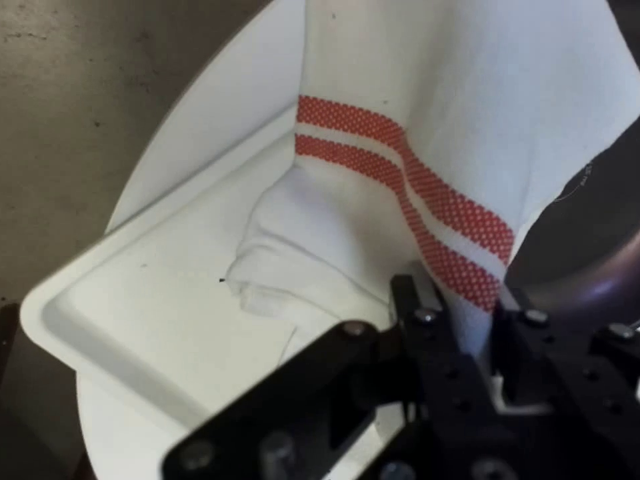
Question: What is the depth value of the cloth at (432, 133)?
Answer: About 0.15 m.

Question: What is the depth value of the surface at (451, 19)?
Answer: About 0.14 m.

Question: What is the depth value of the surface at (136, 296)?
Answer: About 0.38 m.

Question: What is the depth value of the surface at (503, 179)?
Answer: About 0.14 m.

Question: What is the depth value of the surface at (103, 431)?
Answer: About 0.45 m.

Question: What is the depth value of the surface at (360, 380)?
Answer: About 0.12 m.

